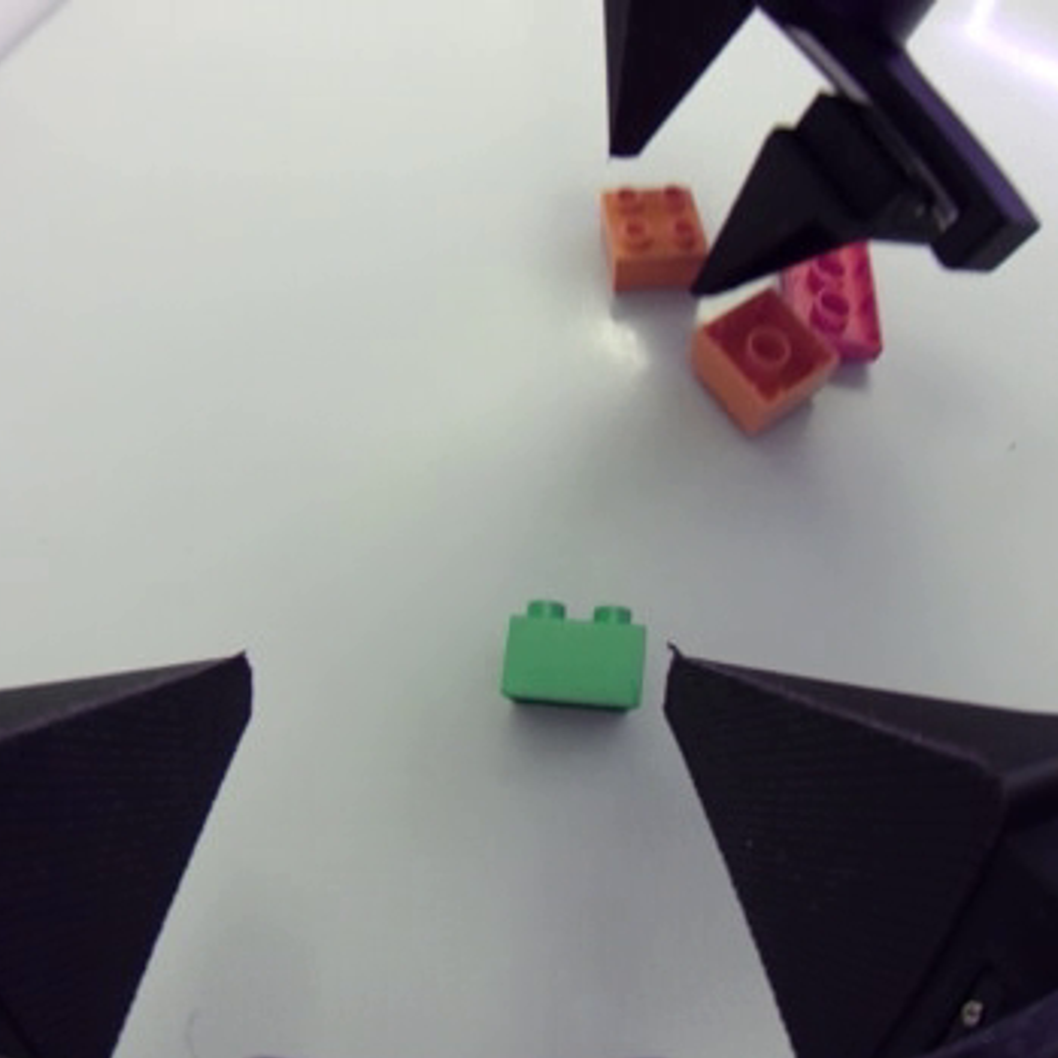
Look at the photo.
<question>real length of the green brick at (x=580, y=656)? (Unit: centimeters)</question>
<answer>3.2</answer>
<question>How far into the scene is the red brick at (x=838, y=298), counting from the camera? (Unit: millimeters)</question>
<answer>194</answer>
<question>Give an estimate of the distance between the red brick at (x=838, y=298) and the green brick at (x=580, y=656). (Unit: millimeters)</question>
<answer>146</answer>
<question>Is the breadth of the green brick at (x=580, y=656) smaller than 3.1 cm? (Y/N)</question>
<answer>Y</answer>
